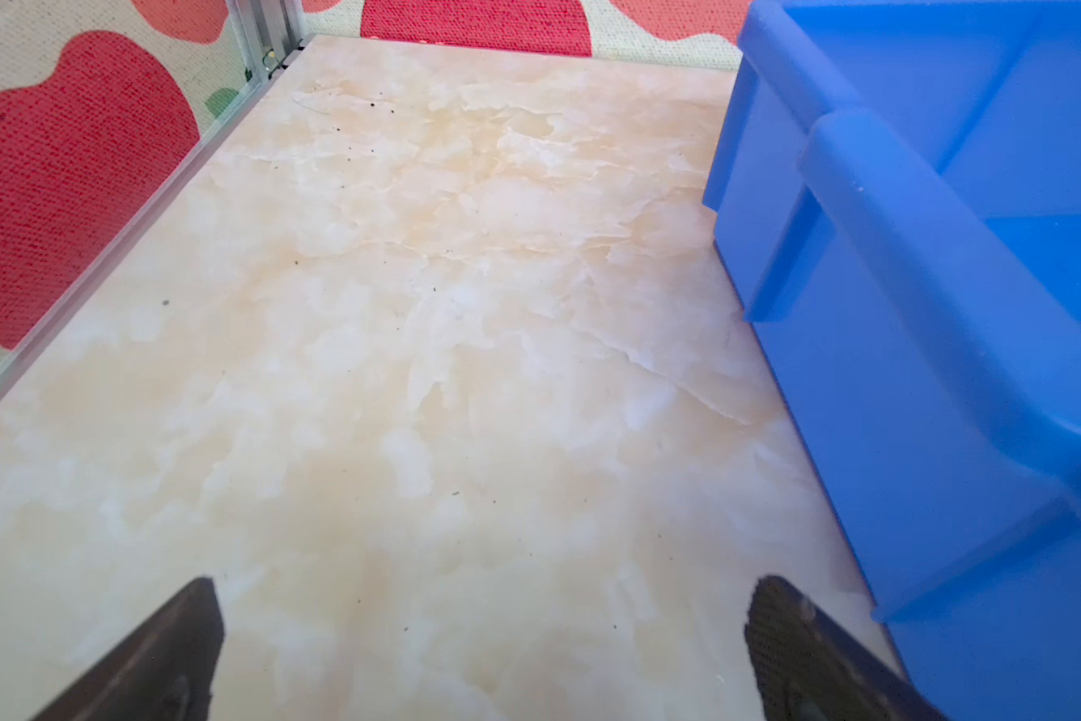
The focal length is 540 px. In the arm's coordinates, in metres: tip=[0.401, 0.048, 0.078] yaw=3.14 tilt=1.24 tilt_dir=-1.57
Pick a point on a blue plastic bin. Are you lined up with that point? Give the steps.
Blue plastic bin: at (992, 192)
Spot straight below the gripper: (489, 691)
Gap right in the picture: about 0.229 m
Gap up in the picture: about 0.166 m
Picture right, in the arm's axes = (cos(yaw), sin(yaw)) = (cos(3.14), sin(3.14)) = (-1.000, 0.002)
Picture up, in the arm's axes = (-sin(yaw), cos(yaw)) = (-0.002, -1.000)
Move = gap right * picture right + gap up * picture up = 0.229 * (-1.000, 0.002) + 0.166 * (-0.002, -1.000) = (-0.229, -0.166) m
New position = tip + move = (0.401, 0.048) + (-0.229, -0.166) = (0.172, -0.118) m
Distance to move = sqrt((-0.229)^2 + (-0.166)^2) = 0.283 m
Lined up (within 0.02 m)? 0.283 >= 0.02, so no
